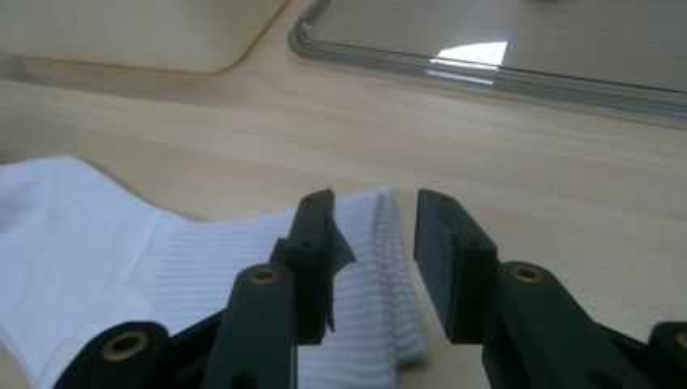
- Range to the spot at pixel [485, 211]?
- 0.15 metres.
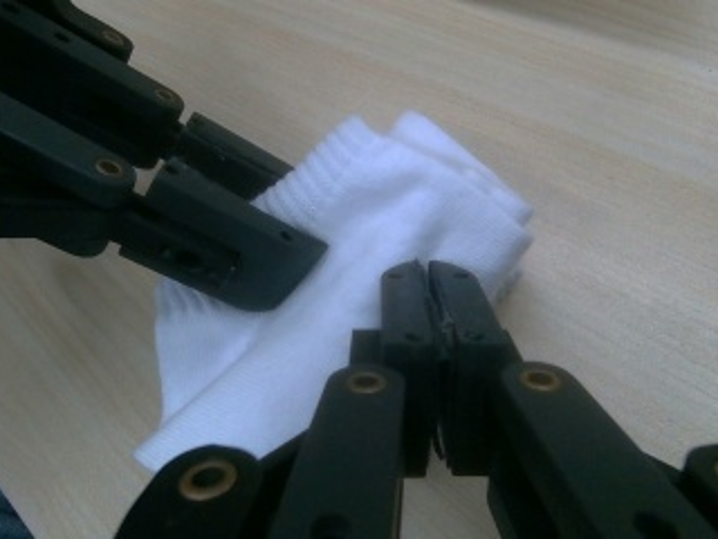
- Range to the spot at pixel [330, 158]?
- 0.10 metres.
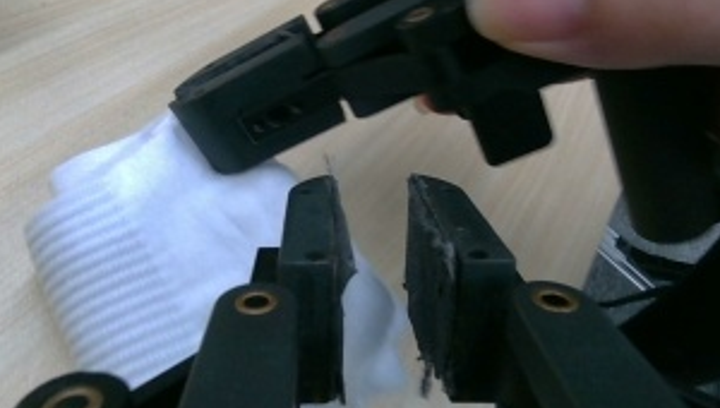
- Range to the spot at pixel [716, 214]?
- 0.15 metres.
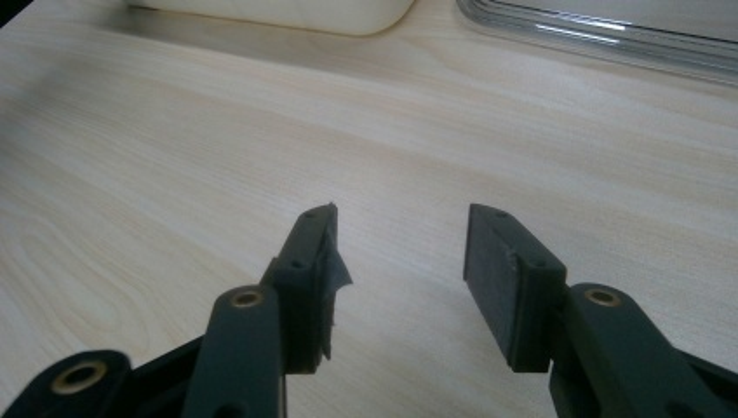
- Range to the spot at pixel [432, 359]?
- 0.13 metres.
